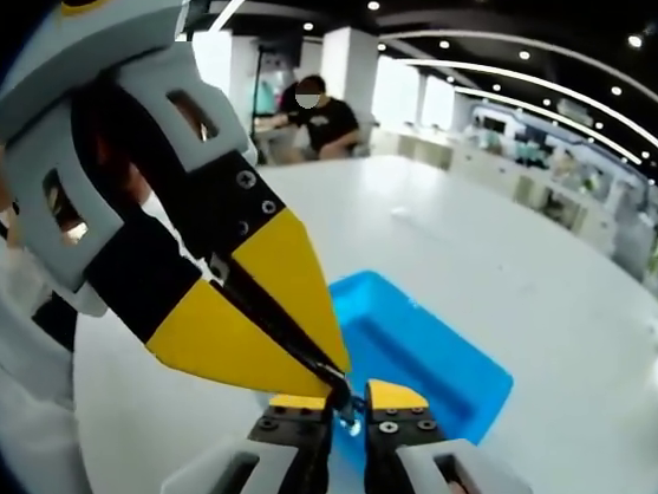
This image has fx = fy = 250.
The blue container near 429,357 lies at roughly 20 centimeters from the camera.
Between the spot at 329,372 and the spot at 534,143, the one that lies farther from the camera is the spot at 534,143.
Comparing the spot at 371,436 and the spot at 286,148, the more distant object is the spot at 286,148.
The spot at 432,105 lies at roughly 441 centimeters from the camera.
